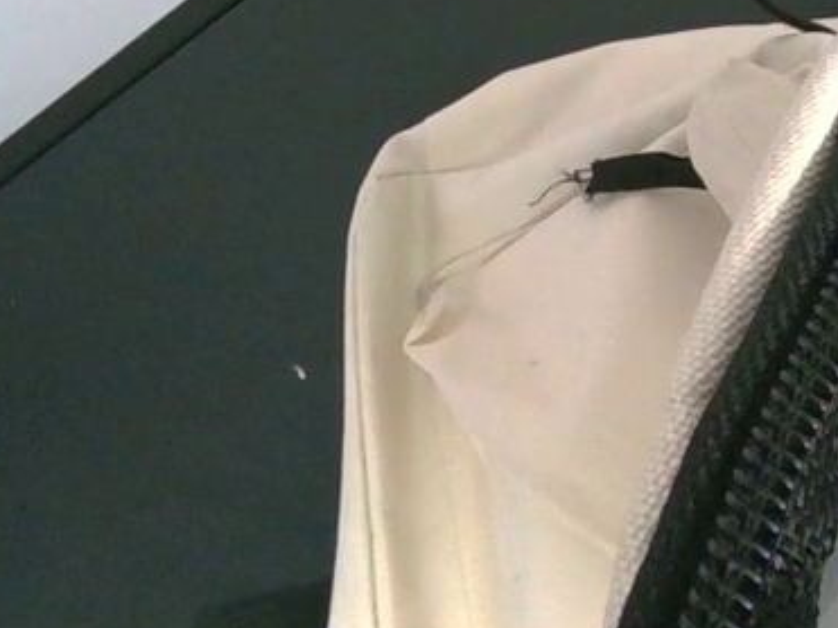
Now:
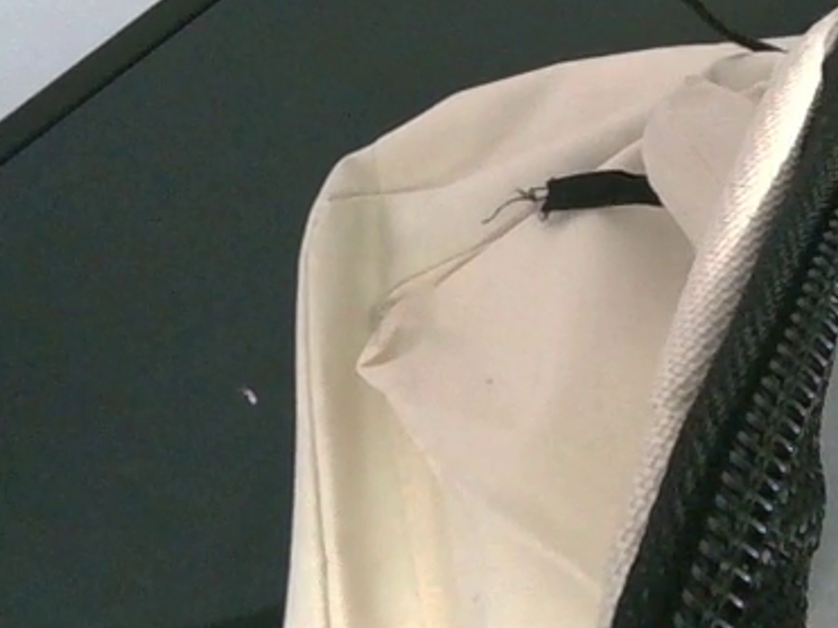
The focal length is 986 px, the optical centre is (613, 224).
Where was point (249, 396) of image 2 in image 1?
[299, 372]
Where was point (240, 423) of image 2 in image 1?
[291, 399]
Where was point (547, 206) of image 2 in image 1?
[592, 188]
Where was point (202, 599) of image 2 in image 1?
[254, 570]
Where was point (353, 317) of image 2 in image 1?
[400, 296]
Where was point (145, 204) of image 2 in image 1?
[199, 181]
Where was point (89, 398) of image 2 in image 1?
[145, 372]
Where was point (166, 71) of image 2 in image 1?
[218, 49]
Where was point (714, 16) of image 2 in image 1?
out of view
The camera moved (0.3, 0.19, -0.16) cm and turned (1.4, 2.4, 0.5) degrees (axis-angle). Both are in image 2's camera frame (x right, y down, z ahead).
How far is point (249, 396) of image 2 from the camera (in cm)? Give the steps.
Match in image 1: (299, 372)
Lens distortion: small
With the camera's turn undone = (299, 372) rotated by (-1.4, -2.4, -0.5) degrees = (253, 402)
Shift in y = 402 − 396 = 6 px, too small to triangulate
Depth ≈ 40.7 cm
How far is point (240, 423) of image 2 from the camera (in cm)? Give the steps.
Match in image 1: (291, 399)
Lens distortion: small
With the camera's turn undone = (291, 399) rotated by (-1.4, -2.4, -0.5) degrees = (245, 430)
Shift in y = 430 − 423 = 7 px, too small to triangulate
Depth ≈ 40.4 cm
